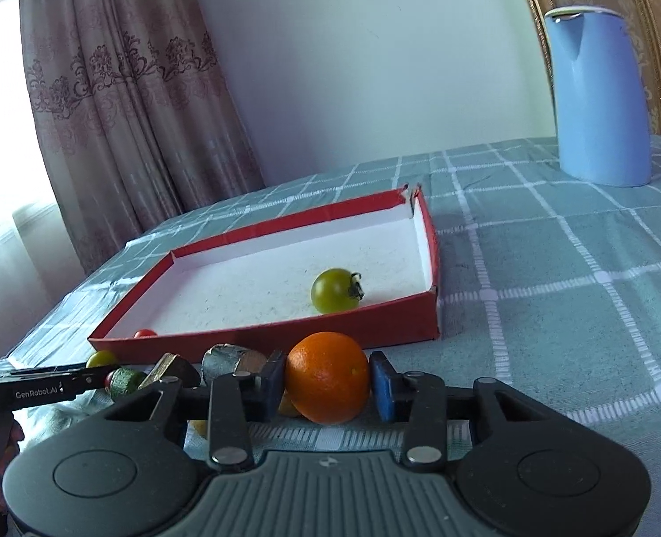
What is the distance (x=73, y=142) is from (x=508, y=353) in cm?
124.3

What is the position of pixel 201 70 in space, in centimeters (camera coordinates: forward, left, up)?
(116.8, 55.4, 86.2)

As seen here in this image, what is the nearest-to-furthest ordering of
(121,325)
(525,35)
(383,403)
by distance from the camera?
(383,403) → (121,325) → (525,35)

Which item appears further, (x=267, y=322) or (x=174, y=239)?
(x=174, y=239)

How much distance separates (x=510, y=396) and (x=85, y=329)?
490mm

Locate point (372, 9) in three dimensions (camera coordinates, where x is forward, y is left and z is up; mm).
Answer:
(845, -140, 863)

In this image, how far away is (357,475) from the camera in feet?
0.167

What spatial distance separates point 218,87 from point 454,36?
3.235ft

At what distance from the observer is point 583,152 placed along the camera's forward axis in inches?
12.19

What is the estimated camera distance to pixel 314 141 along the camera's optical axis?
124.5 cm

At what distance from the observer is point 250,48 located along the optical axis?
1114 millimetres

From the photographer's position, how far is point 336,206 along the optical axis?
0.354 meters

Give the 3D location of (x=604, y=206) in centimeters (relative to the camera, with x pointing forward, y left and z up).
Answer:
(25.2, -28.4, 6.7)

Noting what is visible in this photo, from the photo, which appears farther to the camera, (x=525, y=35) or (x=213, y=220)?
(x=525, y=35)

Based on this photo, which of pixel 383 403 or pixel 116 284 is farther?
pixel 116 284

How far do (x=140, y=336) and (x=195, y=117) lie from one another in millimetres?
1217

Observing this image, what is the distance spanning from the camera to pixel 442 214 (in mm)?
336

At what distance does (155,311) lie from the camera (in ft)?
1.111

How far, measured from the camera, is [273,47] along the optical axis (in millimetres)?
1078

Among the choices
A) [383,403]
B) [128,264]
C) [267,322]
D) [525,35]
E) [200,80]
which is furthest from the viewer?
[200,80]

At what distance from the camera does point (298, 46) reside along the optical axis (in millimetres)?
1037

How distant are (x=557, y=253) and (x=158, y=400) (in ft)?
0.885

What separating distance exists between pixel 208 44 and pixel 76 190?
856 mm
